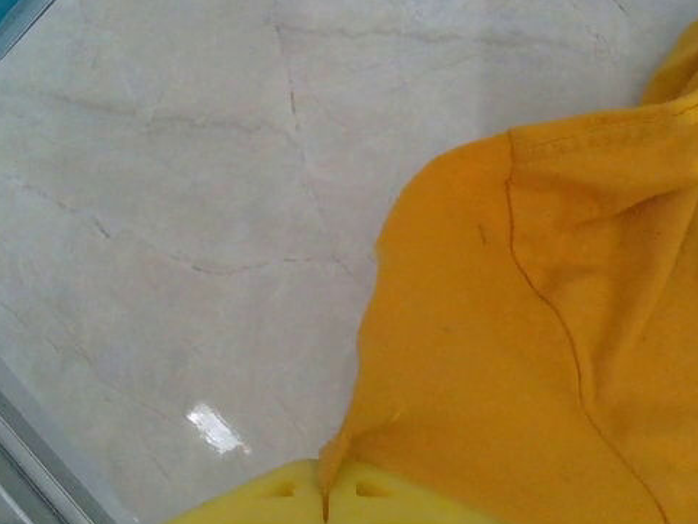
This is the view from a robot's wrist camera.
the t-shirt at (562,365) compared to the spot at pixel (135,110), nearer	t-shirt at (562,365)
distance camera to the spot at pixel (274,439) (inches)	9.6
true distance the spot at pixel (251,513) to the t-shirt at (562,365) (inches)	6.4
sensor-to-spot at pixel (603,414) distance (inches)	8.0
